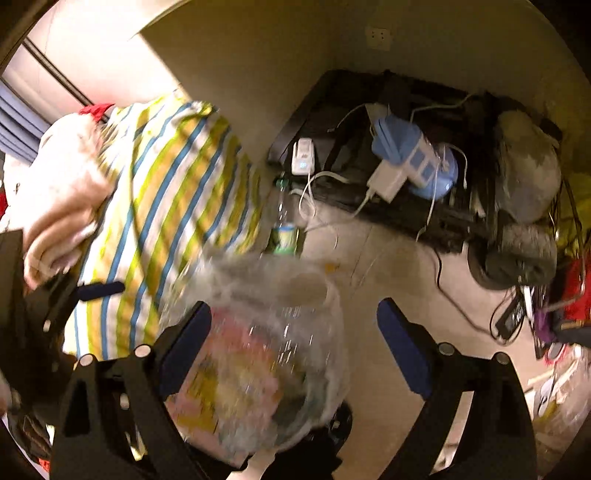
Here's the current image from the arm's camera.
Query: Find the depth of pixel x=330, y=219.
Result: roughly 63.0 centimetres
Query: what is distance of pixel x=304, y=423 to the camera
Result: roughly 21.3 centimetres
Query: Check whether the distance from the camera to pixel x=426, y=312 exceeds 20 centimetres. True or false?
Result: true
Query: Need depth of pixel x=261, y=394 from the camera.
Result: roughly 24.8 centimetres
